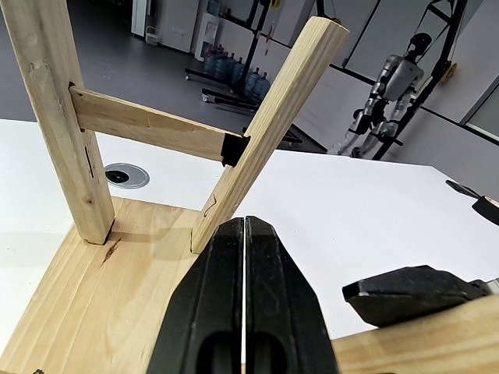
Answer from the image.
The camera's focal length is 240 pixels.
1. What would you say the width of the crossbar is?
25 millimetres
2. How far back from the lens is the crossbar?
162 millimetres
